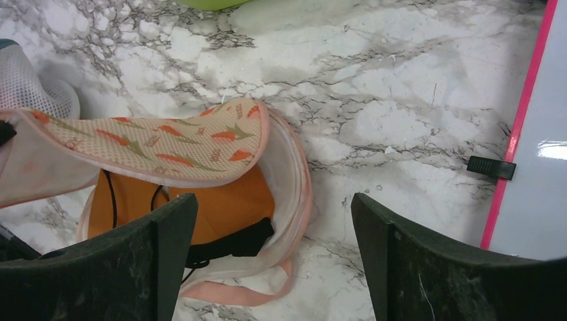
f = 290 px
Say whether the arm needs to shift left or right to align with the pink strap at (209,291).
left
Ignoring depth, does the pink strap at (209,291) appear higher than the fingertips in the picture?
no
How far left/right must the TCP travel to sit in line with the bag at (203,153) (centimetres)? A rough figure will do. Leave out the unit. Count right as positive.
-6
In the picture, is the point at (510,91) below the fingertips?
no
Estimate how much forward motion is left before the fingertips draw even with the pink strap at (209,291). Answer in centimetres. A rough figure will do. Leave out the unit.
2
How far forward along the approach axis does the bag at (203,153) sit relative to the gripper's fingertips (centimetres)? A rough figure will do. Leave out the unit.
8
